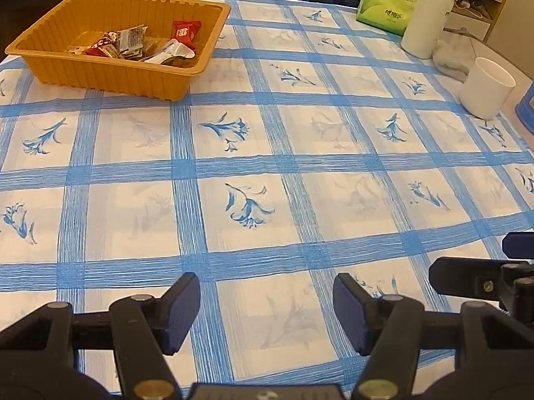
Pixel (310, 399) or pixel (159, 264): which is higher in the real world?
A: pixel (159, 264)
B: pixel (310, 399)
B
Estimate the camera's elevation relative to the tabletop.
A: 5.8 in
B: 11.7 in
B
